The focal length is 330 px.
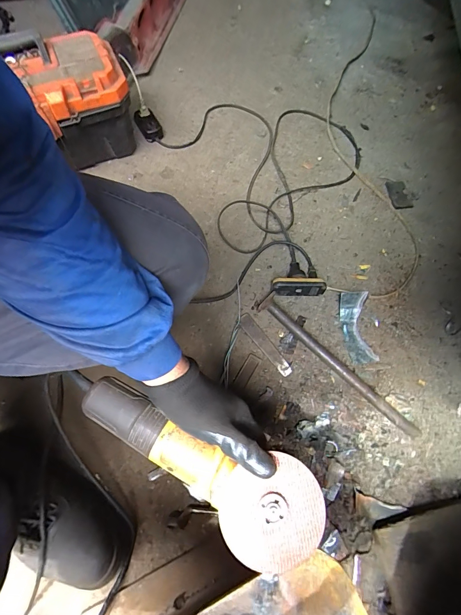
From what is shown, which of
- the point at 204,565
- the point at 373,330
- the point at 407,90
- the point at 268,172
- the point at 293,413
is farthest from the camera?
the point at 407,90

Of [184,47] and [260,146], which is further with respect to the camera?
[184,47]

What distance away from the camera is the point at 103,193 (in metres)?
0.349

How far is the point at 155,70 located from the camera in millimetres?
1033

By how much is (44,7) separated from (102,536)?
150.9cm

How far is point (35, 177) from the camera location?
23.0cm

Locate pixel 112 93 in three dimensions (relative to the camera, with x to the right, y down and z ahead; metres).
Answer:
(-0.242, -0.440, 0.671)

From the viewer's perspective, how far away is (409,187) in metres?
0.852

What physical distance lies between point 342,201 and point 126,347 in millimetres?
712

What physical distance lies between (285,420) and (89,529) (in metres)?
0.352

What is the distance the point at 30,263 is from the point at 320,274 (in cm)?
59.8

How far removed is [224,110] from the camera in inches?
36.65

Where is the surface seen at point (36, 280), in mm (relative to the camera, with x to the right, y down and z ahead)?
(-151, -21, 254)

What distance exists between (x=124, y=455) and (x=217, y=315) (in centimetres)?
30.8

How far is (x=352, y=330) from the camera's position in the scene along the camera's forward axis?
2.219ft

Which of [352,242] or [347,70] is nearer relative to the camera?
[352,242]

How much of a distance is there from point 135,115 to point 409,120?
2.653 feet

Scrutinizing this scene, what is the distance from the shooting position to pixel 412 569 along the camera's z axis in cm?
48.7

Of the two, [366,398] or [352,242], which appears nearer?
[366,398]

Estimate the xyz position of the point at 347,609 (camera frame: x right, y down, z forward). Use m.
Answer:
(0.108, 0.279, 0.301)

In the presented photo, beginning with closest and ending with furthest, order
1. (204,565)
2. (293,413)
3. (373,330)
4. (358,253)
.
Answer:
(204,565)
(293,413)
(373,330)
(358,253)

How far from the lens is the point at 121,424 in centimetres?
37.3

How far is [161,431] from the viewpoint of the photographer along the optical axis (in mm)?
364
